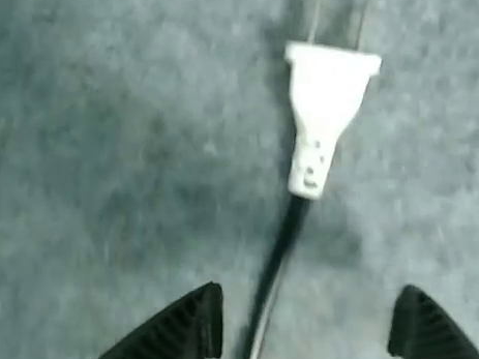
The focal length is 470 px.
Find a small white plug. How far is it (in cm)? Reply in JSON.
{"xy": [331, 78], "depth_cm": 12.9}
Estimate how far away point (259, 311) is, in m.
0.142
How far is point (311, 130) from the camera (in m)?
0.132
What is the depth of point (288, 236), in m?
0.137
